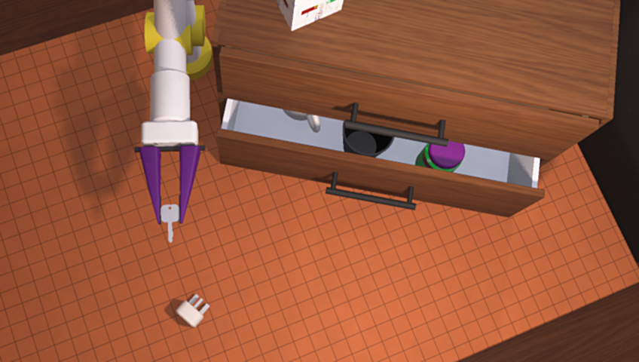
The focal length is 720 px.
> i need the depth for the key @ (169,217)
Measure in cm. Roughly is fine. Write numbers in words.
ninety-nine centimetres
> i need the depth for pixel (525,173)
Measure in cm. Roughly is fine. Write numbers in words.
one hundred eleven centimetres
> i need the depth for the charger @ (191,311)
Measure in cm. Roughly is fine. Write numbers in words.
one hundred seven centimetres
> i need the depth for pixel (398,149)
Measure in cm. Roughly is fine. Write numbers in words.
one hundred nineteen centimetres
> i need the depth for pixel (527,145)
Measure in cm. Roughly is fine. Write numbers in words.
one hundred centimetres
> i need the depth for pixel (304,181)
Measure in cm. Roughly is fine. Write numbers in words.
one hundred seventeen centimetres
